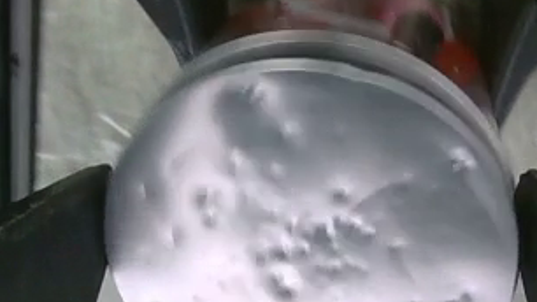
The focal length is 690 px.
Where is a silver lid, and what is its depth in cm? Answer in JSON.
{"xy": [313, 239], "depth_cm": 13.4}
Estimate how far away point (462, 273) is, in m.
0.13
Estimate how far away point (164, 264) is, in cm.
14.0
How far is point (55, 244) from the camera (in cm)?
12.0
